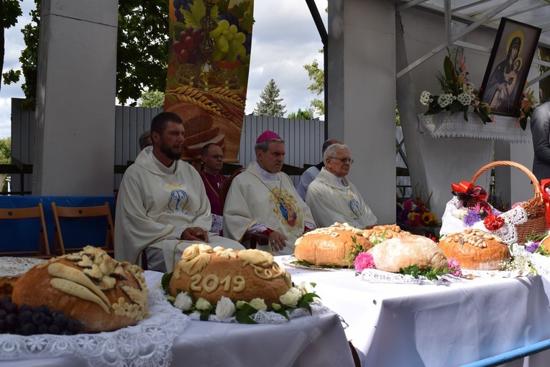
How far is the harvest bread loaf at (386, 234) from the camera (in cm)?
374.4
